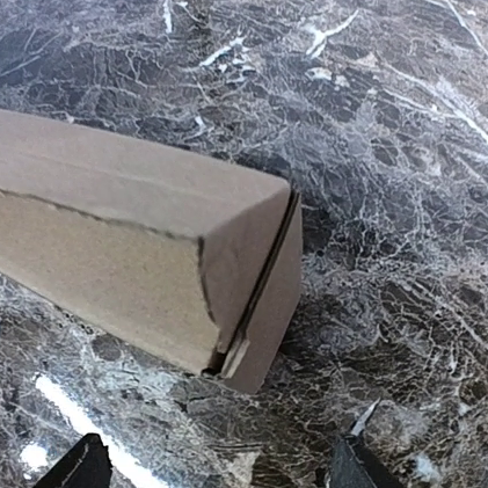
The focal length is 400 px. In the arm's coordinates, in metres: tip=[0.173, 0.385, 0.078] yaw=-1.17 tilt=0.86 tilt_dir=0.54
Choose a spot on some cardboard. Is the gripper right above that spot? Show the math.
Cardboard: at (165, 245)
Where the gripper would land: (247, 440)
Error right in the image ≈ -0.003 m
Error up in the image ≈ 0.039 m
Image right, in the arm's axes = (cos(yaw), sin(yaw)) = (cos(-1.17), sin(-1.17)) = (0.390, -0.921)
Image up, in the arm's axes = (-sin(yaw), cos(yaw)) = (0.921, 0.390)
Move = error right · image right + error up · image up = -0.003 · (0.390, -0.921) + 0.039 · (0.921, 0.390) = (0.035, 0.018) m
Goal = tip + move = (0.173, 0.385) + (0.035, 0.018) = (0.208, 0.403) m
Distance to move = √(0.035² + 0.018²) = 0.039 m
Lined up (within 0.02 m)? 0.039 ≥ 0.02, so no
